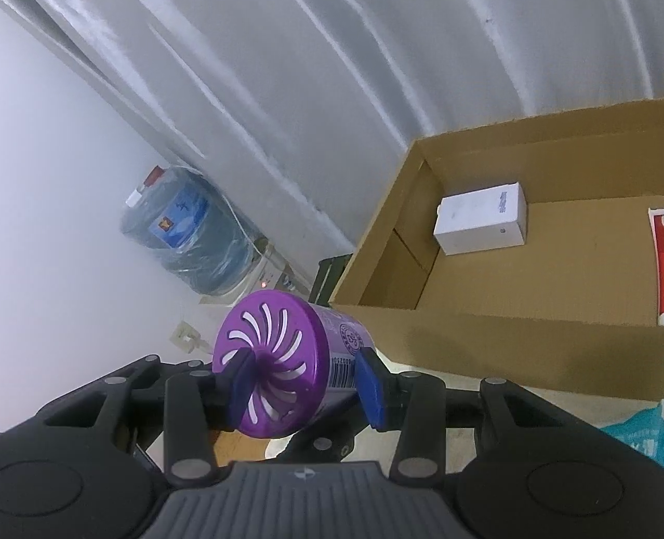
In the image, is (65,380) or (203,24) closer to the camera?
(203,24)

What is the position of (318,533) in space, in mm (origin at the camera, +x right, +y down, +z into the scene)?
(-1, 35, 43)

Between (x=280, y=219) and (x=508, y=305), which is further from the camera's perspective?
(x=280, y=219)

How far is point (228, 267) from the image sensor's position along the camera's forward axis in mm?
1130

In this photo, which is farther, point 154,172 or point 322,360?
point 154,172

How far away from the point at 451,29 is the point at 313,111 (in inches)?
12.63

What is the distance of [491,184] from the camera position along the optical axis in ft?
1.330

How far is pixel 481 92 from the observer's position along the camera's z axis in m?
0.428

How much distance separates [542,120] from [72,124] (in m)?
1.106

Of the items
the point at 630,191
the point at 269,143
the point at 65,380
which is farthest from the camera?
the point at 65,380

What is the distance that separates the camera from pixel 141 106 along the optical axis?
2.723 feet

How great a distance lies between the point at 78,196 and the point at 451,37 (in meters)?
1.002

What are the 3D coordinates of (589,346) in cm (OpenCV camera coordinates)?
(15.6, 4.6, 19.3)

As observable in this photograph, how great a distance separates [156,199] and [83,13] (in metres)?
0.549

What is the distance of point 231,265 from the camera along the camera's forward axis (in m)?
1.131

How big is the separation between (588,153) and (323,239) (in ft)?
2.503

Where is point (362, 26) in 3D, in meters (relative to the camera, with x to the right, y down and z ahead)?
(0.048, -0.335, 0.460)

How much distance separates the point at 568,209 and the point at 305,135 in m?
0.501

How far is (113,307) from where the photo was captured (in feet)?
3.356

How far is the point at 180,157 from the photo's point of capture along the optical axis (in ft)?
3.181

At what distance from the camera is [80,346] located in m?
0.966

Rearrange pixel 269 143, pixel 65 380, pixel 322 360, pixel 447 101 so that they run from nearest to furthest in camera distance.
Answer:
pixel 322 360
pixel 447 101
pixel 269 143
pixel 65 380

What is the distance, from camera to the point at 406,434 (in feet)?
0.228
